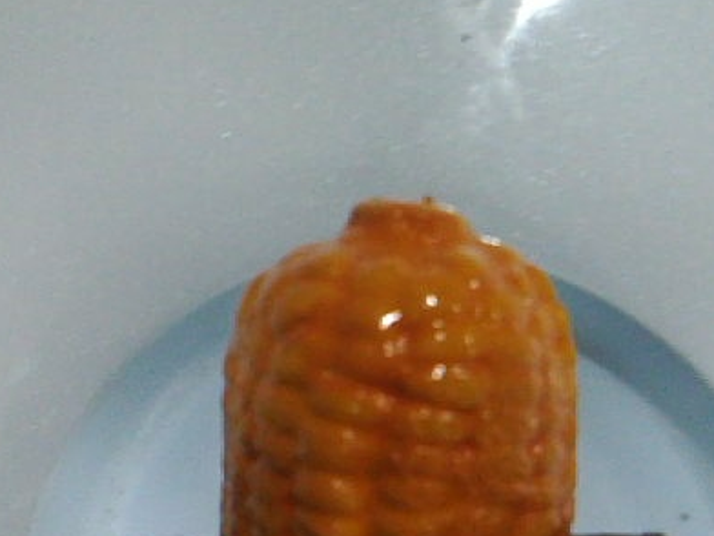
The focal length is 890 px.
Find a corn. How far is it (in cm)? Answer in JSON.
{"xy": [397, 494], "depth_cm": 10.0}
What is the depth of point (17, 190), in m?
0.24
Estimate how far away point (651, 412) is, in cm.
22.3
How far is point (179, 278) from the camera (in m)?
0.23
